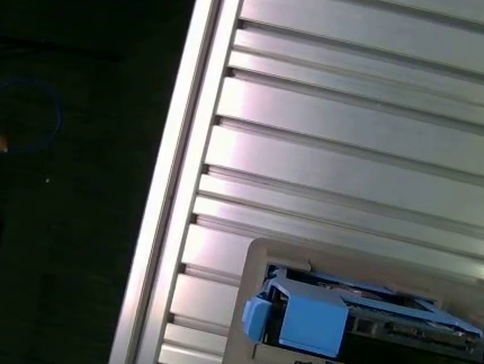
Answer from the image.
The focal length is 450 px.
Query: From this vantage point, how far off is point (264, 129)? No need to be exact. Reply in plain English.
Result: It's about 355 mm away.
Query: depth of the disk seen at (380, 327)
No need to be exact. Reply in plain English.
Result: Maybe 185 mm.
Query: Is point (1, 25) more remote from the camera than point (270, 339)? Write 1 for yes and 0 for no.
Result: 1
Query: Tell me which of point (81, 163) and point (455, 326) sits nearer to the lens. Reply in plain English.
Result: I'd say point (455, 326).
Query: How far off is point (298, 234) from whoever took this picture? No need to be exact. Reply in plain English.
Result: Its depth is about 344 mm.
